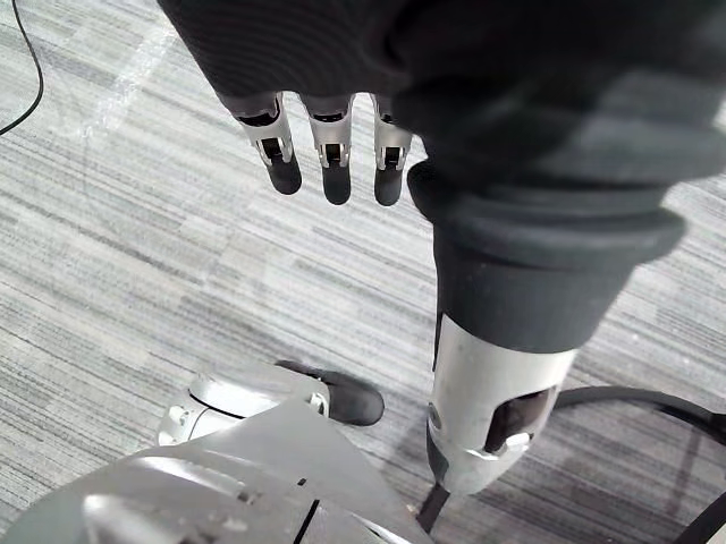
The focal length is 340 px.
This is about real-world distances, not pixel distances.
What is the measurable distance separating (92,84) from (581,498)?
1098 millimetres

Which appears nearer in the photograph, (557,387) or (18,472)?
(557,387)

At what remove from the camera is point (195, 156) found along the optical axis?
616mm

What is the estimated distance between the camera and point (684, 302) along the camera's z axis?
0.601 m

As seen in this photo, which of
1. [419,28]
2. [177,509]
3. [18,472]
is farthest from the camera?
[18,472]

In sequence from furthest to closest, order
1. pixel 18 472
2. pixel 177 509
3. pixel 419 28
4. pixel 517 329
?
pixel 18 472 > pixel 177 509 > pixel 517 329 > pixel 419 28

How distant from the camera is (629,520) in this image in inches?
20.65

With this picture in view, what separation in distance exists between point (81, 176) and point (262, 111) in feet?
2.226

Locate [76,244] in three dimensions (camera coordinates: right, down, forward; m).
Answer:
(-0.494, -0.064, 0.573)

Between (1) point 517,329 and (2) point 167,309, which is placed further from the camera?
(2) point 167,309

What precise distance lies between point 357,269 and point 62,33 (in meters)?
0.740

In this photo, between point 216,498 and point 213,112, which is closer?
point 216,498

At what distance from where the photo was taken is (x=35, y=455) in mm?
506

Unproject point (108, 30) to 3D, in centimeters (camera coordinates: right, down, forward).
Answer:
(-51.4, -49.1, 66.2)

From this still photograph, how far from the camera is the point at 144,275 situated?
56.7 centimetres

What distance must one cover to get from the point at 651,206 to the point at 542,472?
603 mm

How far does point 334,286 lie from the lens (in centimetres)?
57.8

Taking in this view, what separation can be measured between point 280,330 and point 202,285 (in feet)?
0.495

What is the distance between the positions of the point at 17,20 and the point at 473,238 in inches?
41.93

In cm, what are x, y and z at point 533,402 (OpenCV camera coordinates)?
(4.4, 3.3, 9.4)

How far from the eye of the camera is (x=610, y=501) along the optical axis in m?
0.529

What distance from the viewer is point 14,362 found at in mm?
532

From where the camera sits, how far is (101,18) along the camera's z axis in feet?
2.186
